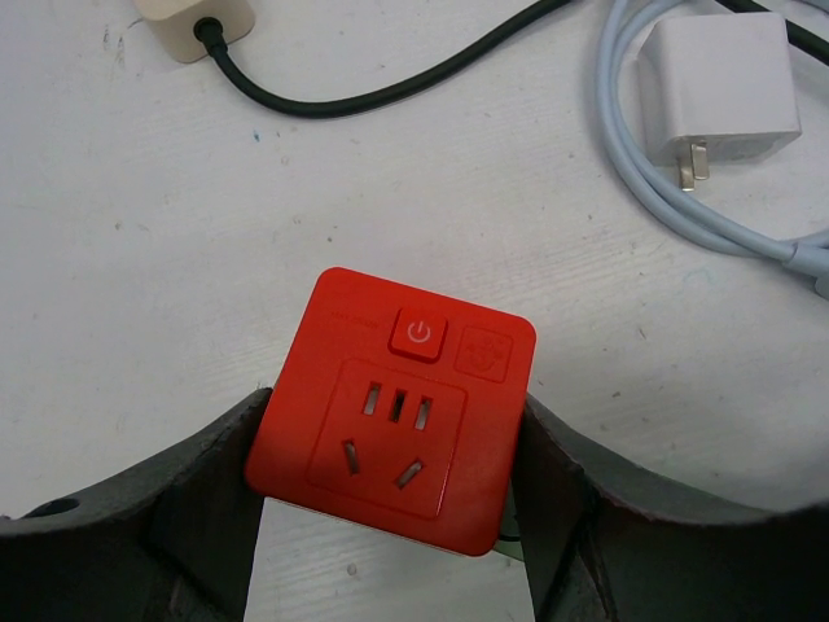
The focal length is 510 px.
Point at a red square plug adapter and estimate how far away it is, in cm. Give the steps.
Position in the image: (393, 420)
Edge pixels: (280, 375), (514, 442)
Size in the image = sqrt((514 - 280)^2 + (442 - 375)^2) = 243 px
Physical size: about 5.7 cm
Distance = focal length * physical size / size in the image = 510 * 5.7 / 243 = 12.0 cm
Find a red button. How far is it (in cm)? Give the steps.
Position in the image: (419, 333)
Edge pixels: (395, 327), (441, 340)
Size in the image = sqrt((441 - 395)^2 + (340 - 327)^2) = 48 px
Physical size: about 1.1 cm
Distance = focal length * physical size / size in the image = 510 * 1.1 / 48 = 11.7 cm
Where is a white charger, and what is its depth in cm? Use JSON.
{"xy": [715, 71], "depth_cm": 20.9}
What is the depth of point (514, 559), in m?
0.208
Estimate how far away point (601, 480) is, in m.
0.082
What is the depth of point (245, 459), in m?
0.112
